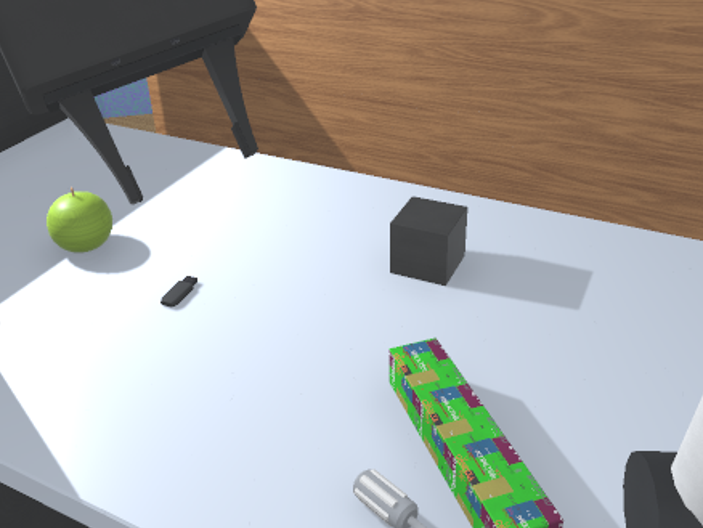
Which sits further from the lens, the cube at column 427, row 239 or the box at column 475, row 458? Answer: The cube
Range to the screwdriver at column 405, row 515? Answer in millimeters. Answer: 510 millimetres
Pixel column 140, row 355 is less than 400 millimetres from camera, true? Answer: No
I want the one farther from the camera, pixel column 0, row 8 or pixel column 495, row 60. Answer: Pixel column 495, row 60
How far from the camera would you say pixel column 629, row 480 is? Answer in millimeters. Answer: 429 millimetres
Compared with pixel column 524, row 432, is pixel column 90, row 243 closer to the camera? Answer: No
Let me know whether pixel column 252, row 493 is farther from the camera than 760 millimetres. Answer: No
